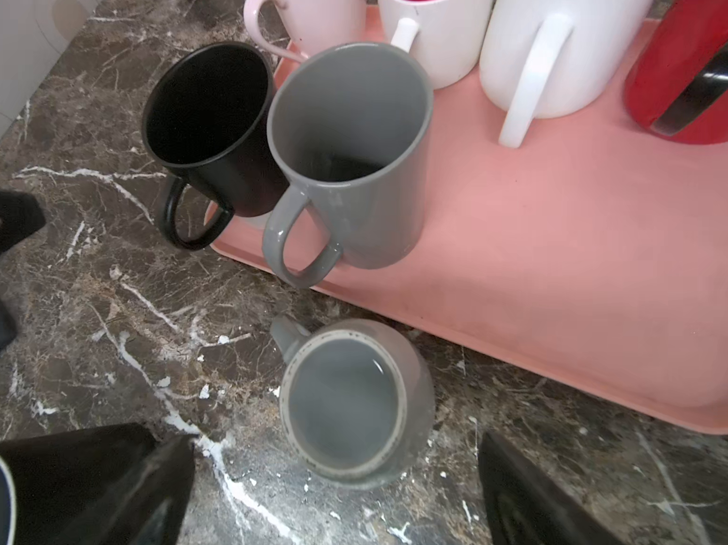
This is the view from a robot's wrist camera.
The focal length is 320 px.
Answer down or up: on screen, which way is the handle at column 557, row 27 from the pink tray at column 595, row 263?
Up
In the frame, are the gripper jaws left or right of the handle?
Left
is the pink tray at column 595, row 263 right of your jaws? (Y/N)
Y
